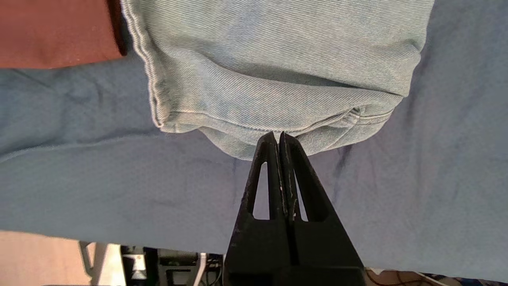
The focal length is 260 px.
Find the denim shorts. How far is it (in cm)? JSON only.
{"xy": [278, 59], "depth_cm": 19.5}
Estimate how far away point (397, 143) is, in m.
0.30
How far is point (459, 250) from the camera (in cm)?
37.7
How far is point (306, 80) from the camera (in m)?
0.21
